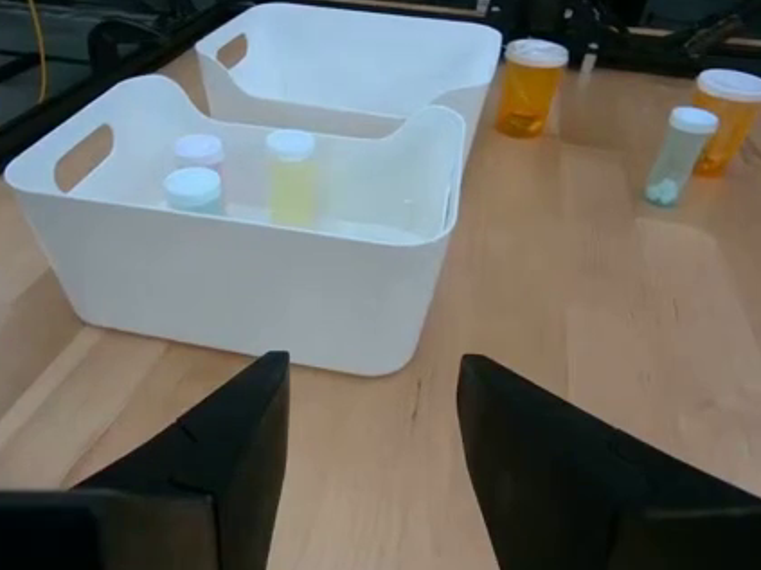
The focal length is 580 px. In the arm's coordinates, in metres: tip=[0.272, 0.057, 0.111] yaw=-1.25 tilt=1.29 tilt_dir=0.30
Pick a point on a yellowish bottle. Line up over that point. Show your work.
Yellowish bottle: pixel (292, 166)
Going straight down, the gripper lands: below the image
Gap right in the image ≈ -0.024 m
Gap up in the image ≈ 0.212 m
Image right, in the arm's axes = (cos(yaw), sin(yaw)) = (cos(-1.25), sin(-1.25)) = (0.315, -0.949)
Image up, in the arm's axes = (-sin(yaw), cos(yaw)) = (0.949, 0.315)
Move = gap right × image right + gap up × image up = -0.024 × (0.315, -0.949) + 0.212 × (0.949, 0.315) = (0.194, 0.090) m
Target = tip + move = (0.272, 0.057) + (0.194, 0.090) = (0.466, 0.147) m
Distance to move = √(0.194² + 0.090²) = 0.214 m
Already lined up (within 0.02 m)? 0.214 ≥ 0.02, so no
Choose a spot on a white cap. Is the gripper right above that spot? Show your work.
White cap: pixel (736, 87)
Going straight down, the gripper lands: below the image
Gap right in the image ≈ 0.274 m
Gap up in the image ≈ 0.320 m
Image right, in the arm's axes = (cos(yaw), sin(yaw)) = (cos(-1.25), sin(-1.25)) = (0.315, -0.949)
Image up, in the arm's axes = (-sin(yaw), cos(yaw)) = (0.949, 0.315)
Move = gap right × image right + gap up × image up = 0.274 × (0.315, -0.949) + 0.320 × (0.949, 0.315) = (0.390, -0.159) m
Target = tip + move = (0.272, 0.057) + (0.390, -0.159) = (0.662, -0.102) m
Distance to move = √(0.390² + (-0.159)²) = 0.421 m
Lined up (within 0.02 m)? 0.421 ≥ 0.02, so no
